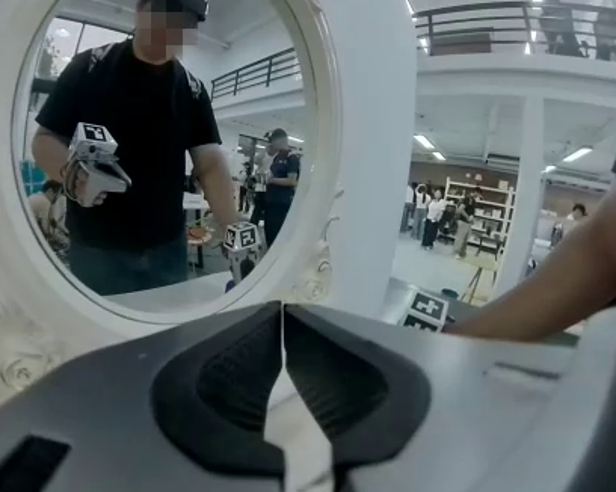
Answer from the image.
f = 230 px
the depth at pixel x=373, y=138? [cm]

about 59.6 centimetres

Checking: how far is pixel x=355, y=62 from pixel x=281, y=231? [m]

about 0.437 metres

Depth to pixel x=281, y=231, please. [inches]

about 18.0 inches

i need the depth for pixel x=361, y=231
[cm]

about 67.9 centimetres

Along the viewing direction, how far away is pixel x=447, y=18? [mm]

about 1892 millimetres

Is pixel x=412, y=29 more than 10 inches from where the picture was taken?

yes

